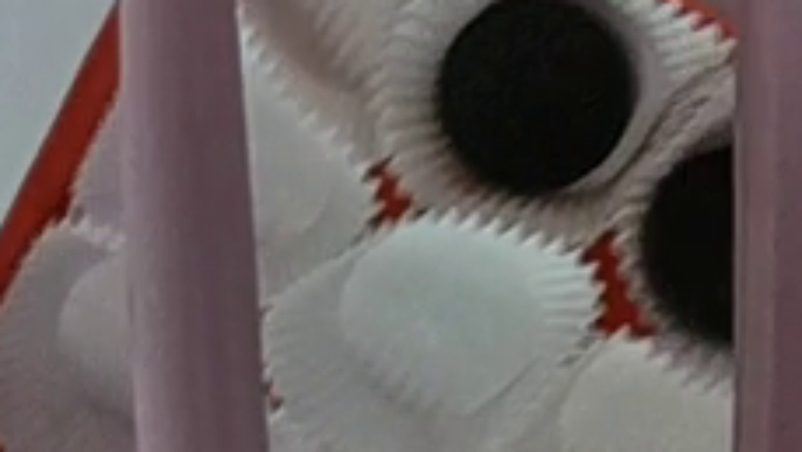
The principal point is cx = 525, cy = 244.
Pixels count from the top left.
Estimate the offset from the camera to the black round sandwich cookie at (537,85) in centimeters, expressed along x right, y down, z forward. (0.3, -3.6, 27.6)
